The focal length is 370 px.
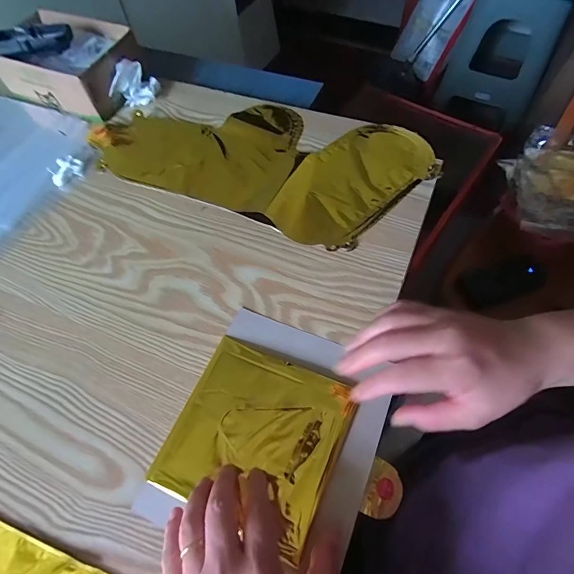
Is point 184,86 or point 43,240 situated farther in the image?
point 184,86

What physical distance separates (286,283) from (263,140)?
0.228 meters

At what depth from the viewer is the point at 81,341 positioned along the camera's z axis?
14.67 inches

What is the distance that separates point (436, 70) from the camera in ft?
5.851

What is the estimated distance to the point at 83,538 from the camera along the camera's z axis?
0.940ft

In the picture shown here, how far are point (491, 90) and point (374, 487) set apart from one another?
1.867 metres

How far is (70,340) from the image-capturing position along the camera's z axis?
37.4 cm

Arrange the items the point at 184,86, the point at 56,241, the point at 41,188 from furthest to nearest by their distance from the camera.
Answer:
the point at 184,86 > the point at 41,188 > the point at 56,241

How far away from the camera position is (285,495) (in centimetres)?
29.0

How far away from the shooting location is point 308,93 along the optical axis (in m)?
0.618

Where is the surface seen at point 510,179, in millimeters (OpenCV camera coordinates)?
(479, -230, 790)

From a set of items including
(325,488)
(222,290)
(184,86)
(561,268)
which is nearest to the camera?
(325,488)

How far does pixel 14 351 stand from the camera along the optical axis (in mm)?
371

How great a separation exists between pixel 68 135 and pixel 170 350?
15.47 inches

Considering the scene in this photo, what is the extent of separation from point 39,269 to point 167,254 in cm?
14.8

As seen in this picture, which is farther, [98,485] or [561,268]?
[561,268]

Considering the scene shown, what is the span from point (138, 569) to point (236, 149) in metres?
0.452

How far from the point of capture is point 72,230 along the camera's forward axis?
1.473ft

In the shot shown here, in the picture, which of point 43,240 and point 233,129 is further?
point 233,129

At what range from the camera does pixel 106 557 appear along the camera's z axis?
0.280 metres

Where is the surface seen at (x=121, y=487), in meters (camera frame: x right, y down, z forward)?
(-0.136, 0.165, 0.303)

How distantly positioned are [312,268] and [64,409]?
0.274m

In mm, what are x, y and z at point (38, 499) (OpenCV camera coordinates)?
(-205, 175, 304)
